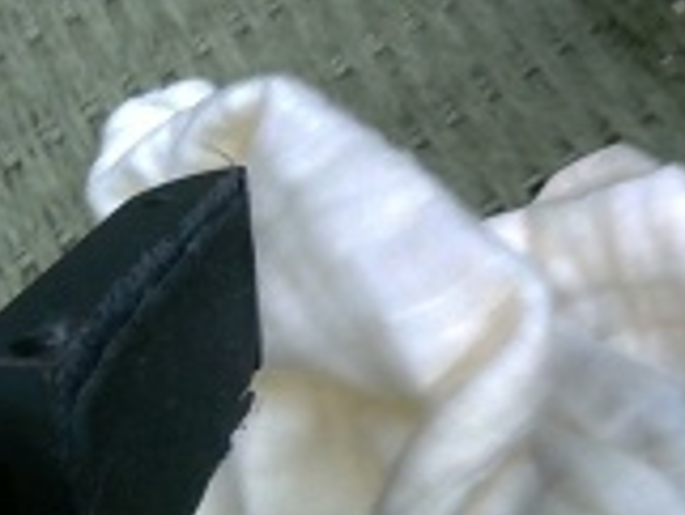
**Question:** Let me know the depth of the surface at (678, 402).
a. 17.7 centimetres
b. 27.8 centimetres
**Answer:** a.

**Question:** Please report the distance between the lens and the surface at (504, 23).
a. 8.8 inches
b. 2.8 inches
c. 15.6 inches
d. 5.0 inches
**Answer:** a.

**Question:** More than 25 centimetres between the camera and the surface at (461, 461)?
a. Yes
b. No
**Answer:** b.

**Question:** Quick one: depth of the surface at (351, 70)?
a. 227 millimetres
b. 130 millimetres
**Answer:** a.

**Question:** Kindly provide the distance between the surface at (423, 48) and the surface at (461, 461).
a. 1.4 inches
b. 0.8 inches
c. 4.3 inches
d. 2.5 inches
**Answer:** c.

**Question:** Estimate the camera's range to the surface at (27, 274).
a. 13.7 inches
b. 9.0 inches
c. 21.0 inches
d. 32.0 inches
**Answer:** b.

